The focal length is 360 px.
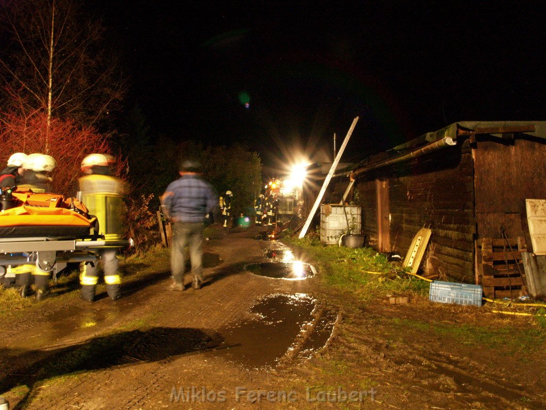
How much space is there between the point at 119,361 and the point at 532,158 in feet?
23.9

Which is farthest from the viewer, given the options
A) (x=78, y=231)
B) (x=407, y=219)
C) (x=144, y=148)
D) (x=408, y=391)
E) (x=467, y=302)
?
(x=144, y=148)

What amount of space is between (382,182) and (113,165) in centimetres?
780

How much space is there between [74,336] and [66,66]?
9.10 meters

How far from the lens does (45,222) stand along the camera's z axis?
360cm

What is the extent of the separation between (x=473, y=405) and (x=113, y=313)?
4.44m

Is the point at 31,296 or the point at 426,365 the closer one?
the point at 426,365

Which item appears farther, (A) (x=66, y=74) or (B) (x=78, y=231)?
(A) (x=66, y=74)

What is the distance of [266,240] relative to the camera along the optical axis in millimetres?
14609

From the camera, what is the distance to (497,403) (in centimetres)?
304

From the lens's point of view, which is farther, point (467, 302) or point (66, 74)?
point (66, 74)

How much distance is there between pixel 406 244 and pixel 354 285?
3031 millimetres

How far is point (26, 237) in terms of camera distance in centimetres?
347

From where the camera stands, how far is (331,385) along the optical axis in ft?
10.6

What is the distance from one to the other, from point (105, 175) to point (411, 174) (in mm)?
6990

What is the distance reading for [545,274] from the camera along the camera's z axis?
6.21 meters

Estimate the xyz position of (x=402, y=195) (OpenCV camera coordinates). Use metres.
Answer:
(3.48, -0.26, 9.66)

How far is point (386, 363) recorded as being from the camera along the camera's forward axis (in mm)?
3695

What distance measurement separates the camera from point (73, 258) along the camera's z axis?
409 cm

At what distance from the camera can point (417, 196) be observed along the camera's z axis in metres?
8.65

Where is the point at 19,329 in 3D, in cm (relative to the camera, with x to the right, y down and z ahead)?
(-312, 152, 443)

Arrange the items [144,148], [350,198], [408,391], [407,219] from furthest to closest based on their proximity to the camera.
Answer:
1. [144,148]
2. [350,198]
3. [407,219]
4. [408,391]

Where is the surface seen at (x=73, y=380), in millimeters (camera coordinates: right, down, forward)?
(-1774, 1556, 3201)
